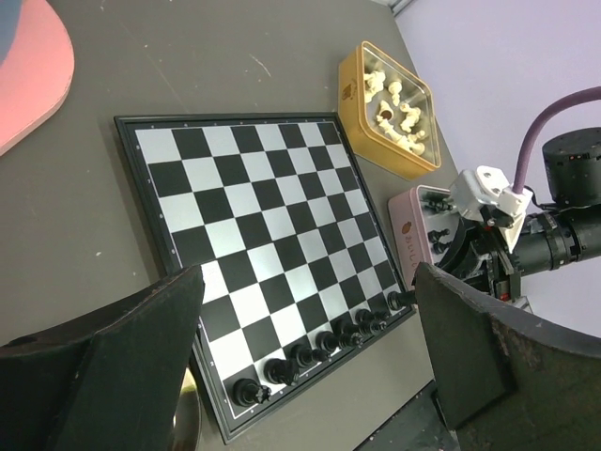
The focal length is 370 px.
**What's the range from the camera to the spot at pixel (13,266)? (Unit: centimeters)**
28 cm.

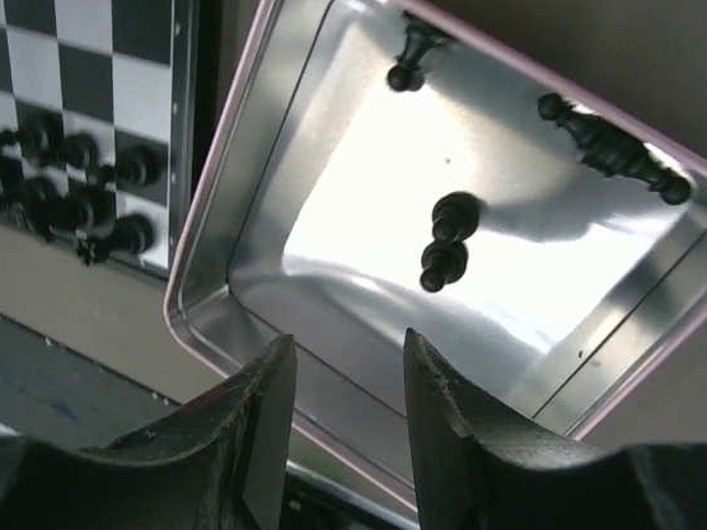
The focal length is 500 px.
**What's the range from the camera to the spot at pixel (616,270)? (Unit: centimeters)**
21 cm.

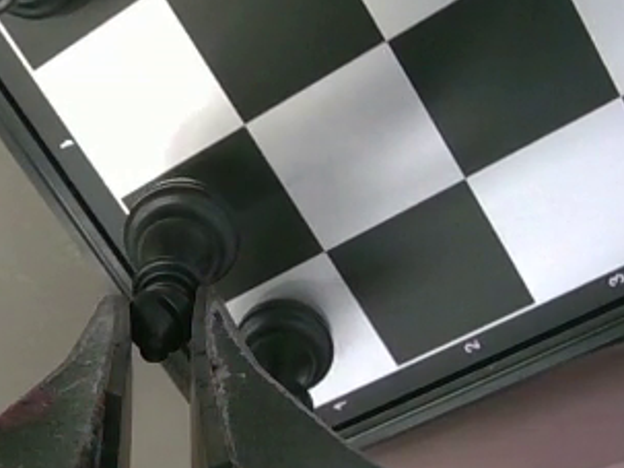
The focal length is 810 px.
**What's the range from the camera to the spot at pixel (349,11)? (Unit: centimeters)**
17 cm.

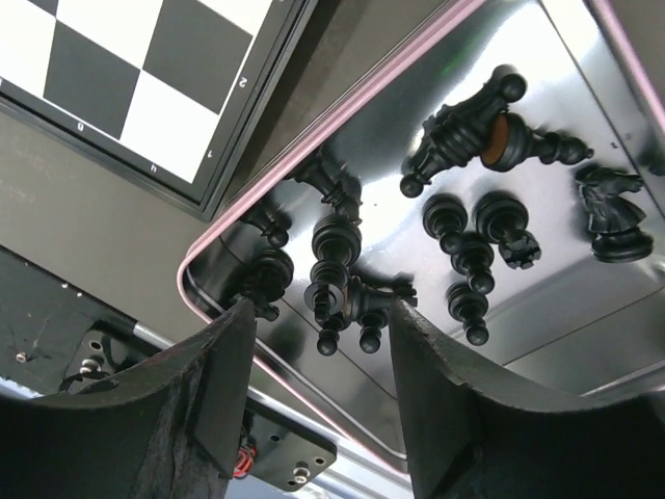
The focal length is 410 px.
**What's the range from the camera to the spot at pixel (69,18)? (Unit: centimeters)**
16 cm.

